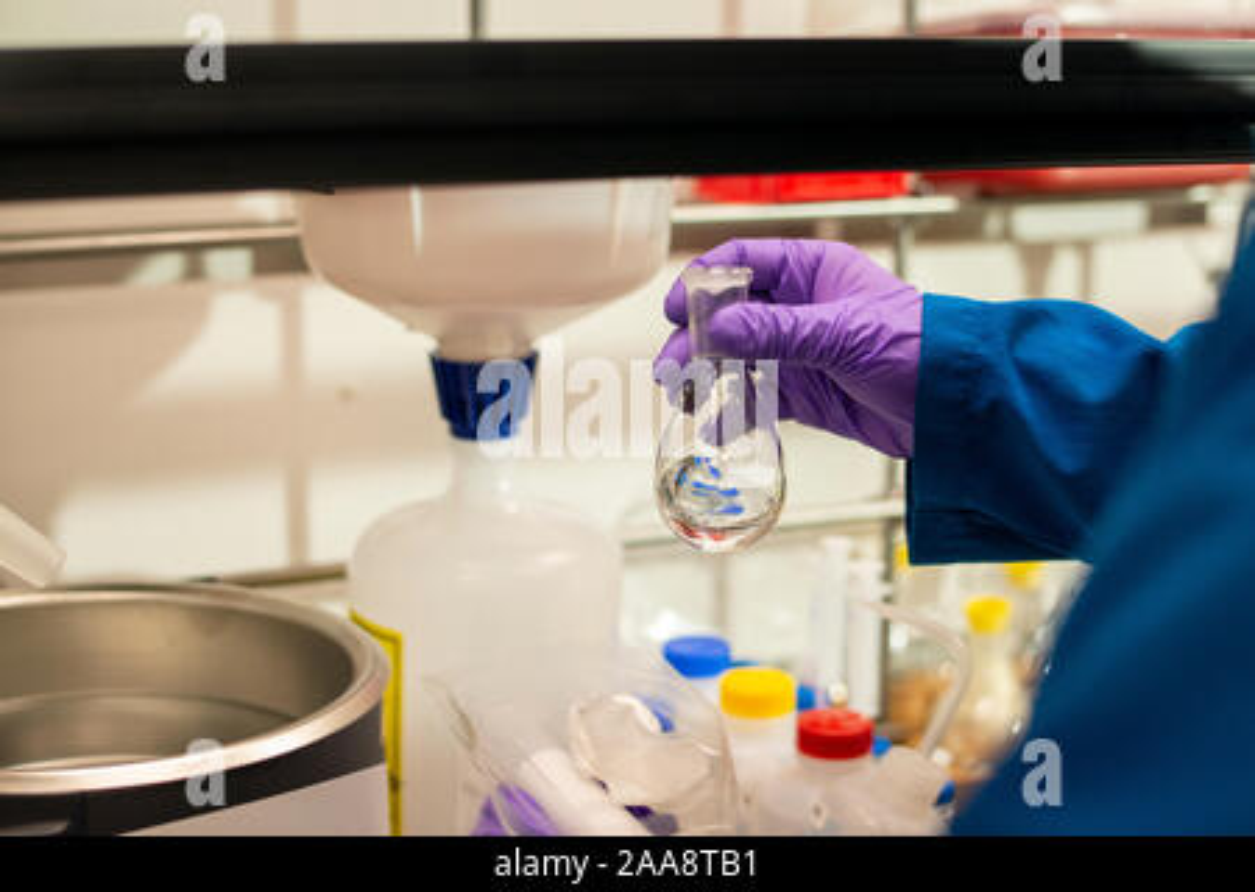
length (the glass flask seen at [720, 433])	0.13 m.
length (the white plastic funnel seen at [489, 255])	0.20 m.
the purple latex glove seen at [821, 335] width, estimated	0.09 m.
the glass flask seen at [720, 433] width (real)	0.05 m.
